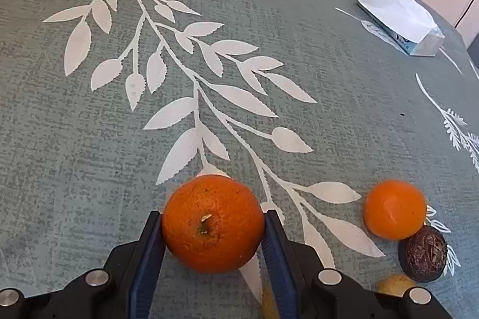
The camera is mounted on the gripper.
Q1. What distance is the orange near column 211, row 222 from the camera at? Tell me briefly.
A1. Estimated at 4.0 in.

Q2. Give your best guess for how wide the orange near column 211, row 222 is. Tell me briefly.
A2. 1.4 in

